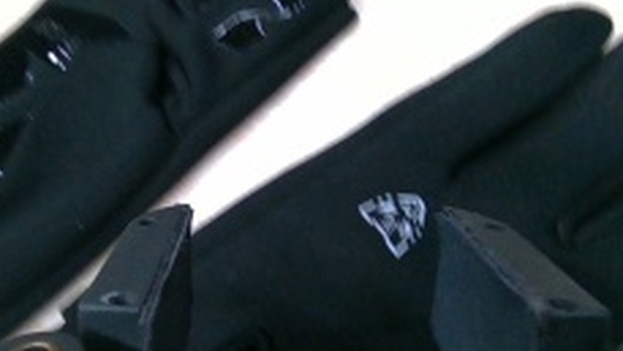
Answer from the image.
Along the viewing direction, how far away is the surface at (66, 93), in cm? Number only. 17.7
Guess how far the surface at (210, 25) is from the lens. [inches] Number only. 7.1
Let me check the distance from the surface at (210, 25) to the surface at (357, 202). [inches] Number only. 3.1
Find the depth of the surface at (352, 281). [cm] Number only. 13.1
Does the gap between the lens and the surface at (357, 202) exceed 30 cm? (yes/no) No.
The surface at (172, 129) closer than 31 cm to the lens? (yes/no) Yes.
